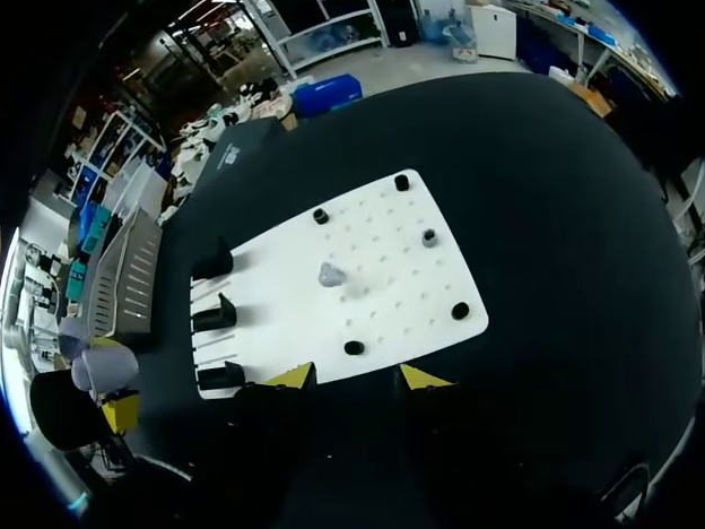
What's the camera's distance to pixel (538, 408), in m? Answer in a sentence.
Pixel (538, 408) lies at roughly 0.115 meters from the camera.
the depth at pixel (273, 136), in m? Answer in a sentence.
The distance from the camera to pixel (273, 136) is 0.621 meters.
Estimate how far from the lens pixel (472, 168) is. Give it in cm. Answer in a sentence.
The estimated depth of pixel (472, 168) from the camera is 20.0 centimeters.
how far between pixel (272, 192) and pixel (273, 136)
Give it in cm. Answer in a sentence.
A string stretched from pixel (272, 192) to pixel (273, 136) would measure 48.2 centimeters.
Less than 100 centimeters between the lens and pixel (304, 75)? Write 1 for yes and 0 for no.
0
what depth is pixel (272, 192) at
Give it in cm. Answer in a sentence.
Pixel (272, 192) appears at a camera distance of 27.3 centimeters.
